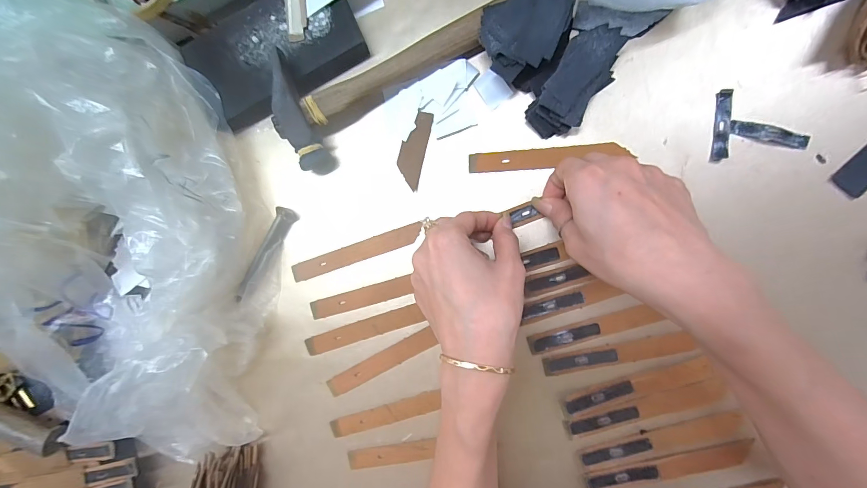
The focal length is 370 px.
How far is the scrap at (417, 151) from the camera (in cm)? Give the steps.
Opposite edges: (429, 113), (412, 191)
Actual size ≈ 6.8 cm
Apparent size = √((429 − 412)² + (191 − 113)²) = 80 px
Distance from the camera = focal length × actual size ÷ apparent size = 370 × 6.8 ÷ 80 = 31.4 cm
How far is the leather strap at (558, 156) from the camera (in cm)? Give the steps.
Opposite edges: (468, 164), (629, 151)
Actual size ≈ 13.3 cm
Apparent size = √((629 − 468)² + (164 − 151)²) = 162 px
Distance from the camera = focal length × actual size ÷ apparent size = 370 × 13.3 ÷ 162 = 30.4 cm
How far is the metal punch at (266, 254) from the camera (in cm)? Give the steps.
Opposite edges: (284, 207), (239, 301)
Actual size ≈ 9.4 cm
Apparent size = √((284 − 239)² + (301 − 207)²) = 104 px
Distance from the camera = focal length × actual size ÷ apparent size = 370 × 9.4 ÷ 104 = 33.4 cm
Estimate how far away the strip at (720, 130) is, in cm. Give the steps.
Opposite edges: (725, 89), (718, 162)
Actual size ≈ 5.6 cm
Apparent size = √((725 − 718)² + (162 − 89)²) = 73 px
Distance from the camera = focal length × actual size ÷ apparent size = 370 × 5.6 ÷ 73 = 28.4 cm
